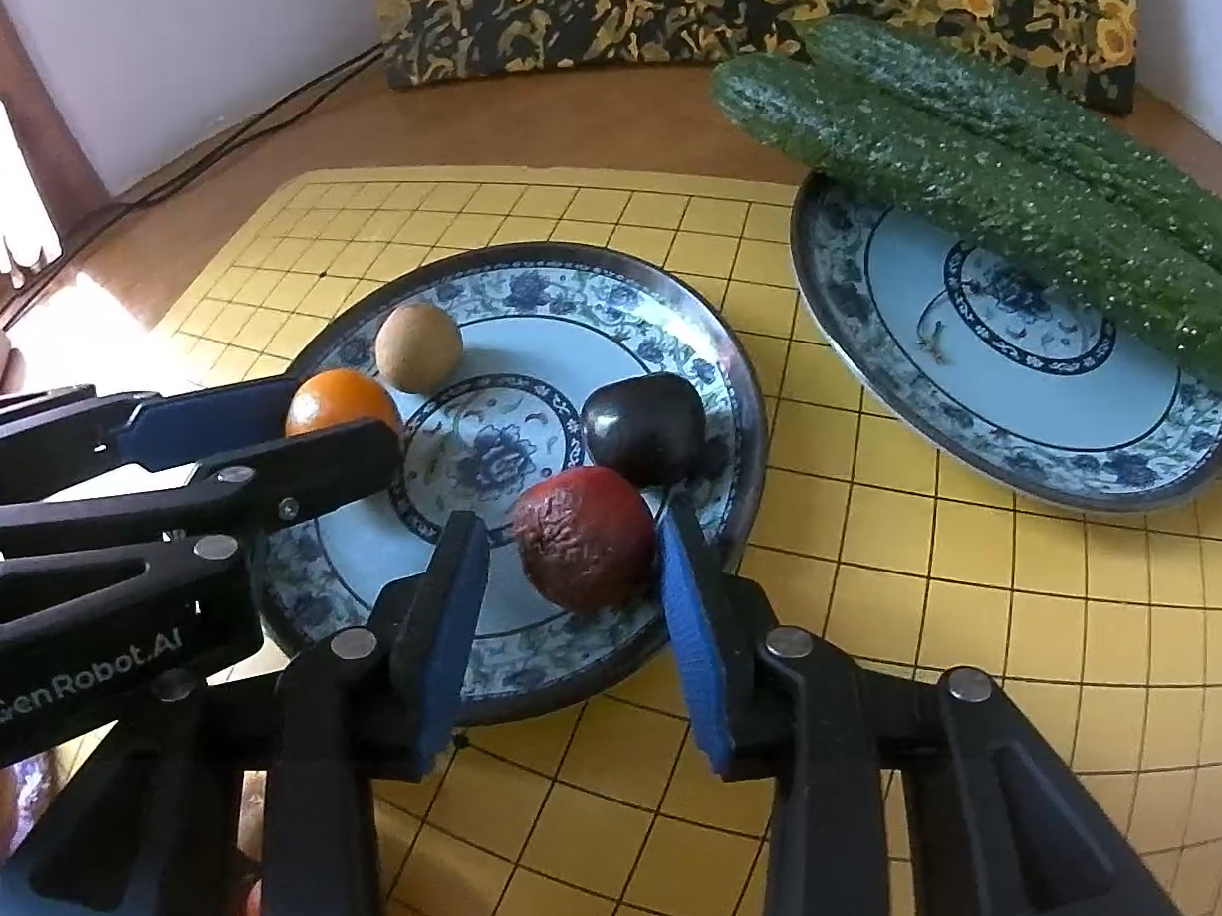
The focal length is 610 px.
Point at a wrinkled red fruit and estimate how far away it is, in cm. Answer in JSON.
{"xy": [583, 530], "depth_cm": 11.3}
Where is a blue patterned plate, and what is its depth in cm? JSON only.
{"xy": [555, 324], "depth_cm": 19.2}
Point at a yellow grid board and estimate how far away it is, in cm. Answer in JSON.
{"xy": [566, 853], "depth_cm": 10.0}
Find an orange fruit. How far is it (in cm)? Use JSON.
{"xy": [328, 399], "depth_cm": 14.9}
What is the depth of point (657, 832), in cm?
10.0
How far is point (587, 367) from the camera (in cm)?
17.8
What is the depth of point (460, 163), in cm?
28.7
